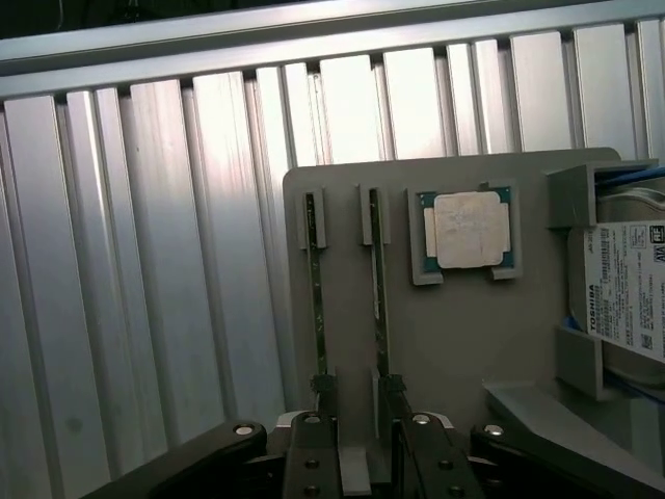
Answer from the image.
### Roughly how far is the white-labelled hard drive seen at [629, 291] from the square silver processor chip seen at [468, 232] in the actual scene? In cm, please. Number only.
8.2

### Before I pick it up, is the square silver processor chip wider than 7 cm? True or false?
false

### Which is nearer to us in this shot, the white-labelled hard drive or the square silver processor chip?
white-labelled hard drive

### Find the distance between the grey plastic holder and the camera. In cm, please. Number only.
25.1

